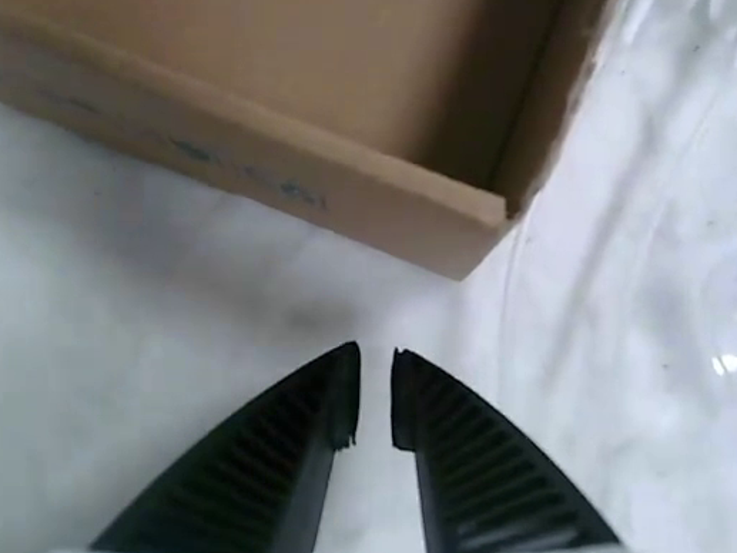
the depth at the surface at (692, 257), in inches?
6.3 in.
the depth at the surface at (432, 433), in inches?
4.4 in.
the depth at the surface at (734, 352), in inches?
6.1 in.
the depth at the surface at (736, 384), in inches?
6.0 in.
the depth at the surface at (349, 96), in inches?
6.7 in.
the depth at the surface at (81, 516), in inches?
6.0 in.
